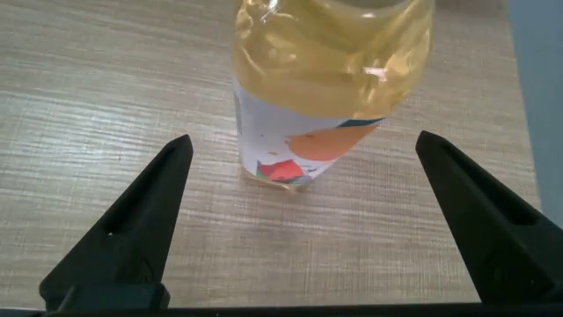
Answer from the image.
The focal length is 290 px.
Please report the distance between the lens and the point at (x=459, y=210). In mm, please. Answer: ~94 mm
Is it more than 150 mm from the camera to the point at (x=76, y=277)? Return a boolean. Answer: false
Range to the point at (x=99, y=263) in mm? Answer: ~67 mm
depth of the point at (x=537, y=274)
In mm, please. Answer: ~67 mm
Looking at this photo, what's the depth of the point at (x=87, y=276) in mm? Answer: ~65 mm
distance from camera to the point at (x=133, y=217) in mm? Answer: ~82 mm
